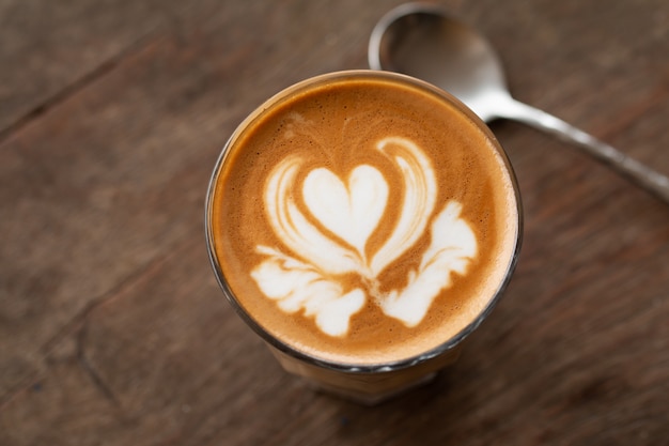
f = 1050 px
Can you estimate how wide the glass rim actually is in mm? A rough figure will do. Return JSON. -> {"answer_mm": 83}
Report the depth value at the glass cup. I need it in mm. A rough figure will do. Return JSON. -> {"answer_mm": 277}
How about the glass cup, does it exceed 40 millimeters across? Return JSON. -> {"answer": true}
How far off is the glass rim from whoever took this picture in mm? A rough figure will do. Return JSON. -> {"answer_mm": 277}
